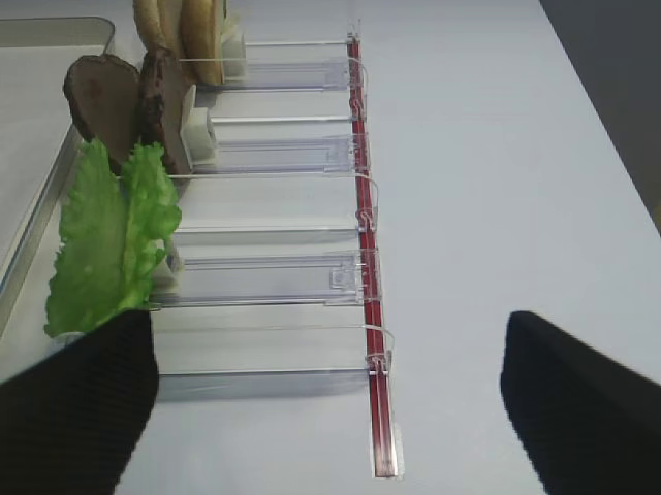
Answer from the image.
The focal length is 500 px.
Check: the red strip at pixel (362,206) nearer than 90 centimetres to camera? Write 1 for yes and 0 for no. 1
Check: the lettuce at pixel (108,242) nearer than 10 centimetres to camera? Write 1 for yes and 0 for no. 0
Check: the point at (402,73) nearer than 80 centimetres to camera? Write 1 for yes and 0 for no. 1
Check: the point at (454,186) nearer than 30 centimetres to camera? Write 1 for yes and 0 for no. 0
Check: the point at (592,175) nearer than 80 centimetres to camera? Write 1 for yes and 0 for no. 1
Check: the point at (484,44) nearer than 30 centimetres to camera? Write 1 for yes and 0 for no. 0
